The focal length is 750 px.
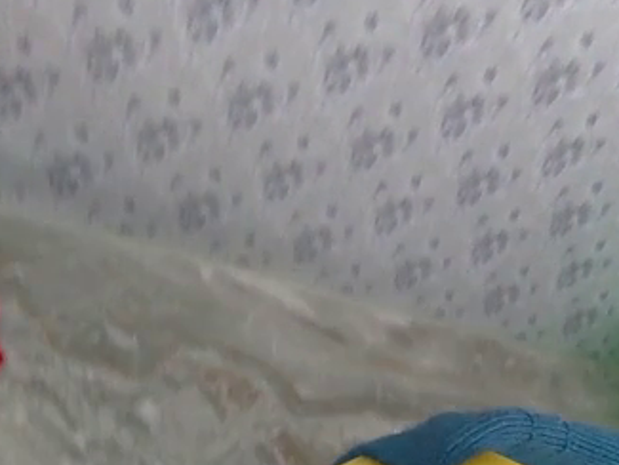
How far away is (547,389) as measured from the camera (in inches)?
31.67

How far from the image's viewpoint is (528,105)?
0.648 meters

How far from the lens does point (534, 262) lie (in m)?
0.787

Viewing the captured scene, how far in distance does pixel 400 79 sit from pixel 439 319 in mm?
298

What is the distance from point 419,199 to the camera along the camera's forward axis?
2.361 feet

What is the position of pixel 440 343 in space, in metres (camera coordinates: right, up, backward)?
(0.139, -0.117, -0.783)

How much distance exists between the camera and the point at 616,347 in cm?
90.2

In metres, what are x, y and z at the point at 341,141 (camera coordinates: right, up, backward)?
(0.030, 0.081, -0.671)

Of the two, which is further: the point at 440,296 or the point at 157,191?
the point at 440,296

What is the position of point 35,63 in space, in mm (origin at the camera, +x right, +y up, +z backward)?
(-211, 132, -611)

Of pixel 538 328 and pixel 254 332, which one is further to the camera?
pixel 538 328

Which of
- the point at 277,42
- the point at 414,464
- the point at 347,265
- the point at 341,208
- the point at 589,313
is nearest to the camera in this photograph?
the point at 414,464

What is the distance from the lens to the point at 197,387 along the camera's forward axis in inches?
24.64

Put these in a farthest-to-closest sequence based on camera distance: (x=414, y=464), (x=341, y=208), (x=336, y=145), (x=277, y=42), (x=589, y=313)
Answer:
1. (x=589, y=313)
2. (x=341, y=208)
3. (x=336, y=145)
4. (x=277, y=42)
5. (x=414, y=464)

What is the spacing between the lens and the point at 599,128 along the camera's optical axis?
669 mm

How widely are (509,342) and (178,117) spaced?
1.457ft

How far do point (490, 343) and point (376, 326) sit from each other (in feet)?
0.479

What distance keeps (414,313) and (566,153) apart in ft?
0.779

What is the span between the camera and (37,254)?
2.150 ft

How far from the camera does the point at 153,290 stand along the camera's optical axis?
0.678 m

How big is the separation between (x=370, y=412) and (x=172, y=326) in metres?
0.190

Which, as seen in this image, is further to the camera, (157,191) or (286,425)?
(157,191)

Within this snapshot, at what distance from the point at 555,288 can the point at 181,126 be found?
444mm
